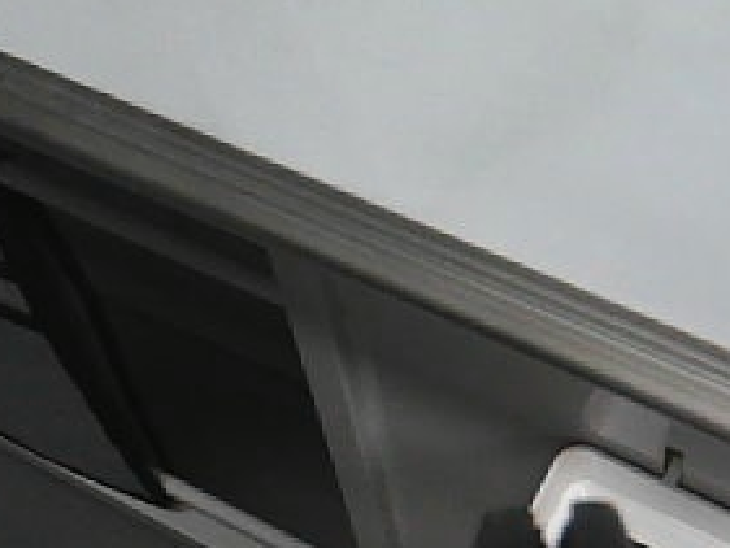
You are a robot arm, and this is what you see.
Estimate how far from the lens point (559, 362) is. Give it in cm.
Maybe 30 centimeters.
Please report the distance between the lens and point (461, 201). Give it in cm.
It's 32 centimeters away.
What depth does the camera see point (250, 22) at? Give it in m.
Close to 0.34 meters.
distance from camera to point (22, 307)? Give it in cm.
It's roughly 61 centimeters from the lens.
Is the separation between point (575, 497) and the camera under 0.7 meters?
yes
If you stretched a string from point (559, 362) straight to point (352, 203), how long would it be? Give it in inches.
Approximately 3 inches.
